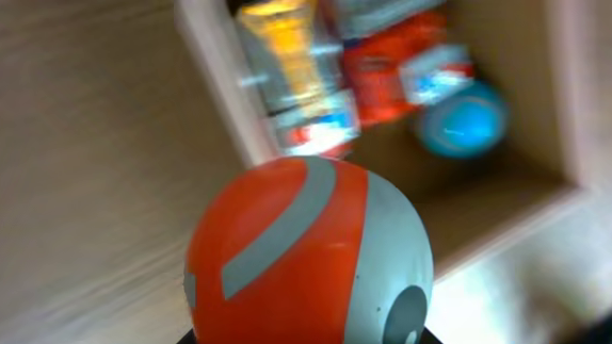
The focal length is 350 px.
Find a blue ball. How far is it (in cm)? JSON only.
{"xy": [463, 124], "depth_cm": 24.7}
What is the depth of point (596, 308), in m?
0.440
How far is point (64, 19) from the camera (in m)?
0.199
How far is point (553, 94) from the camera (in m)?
0.218
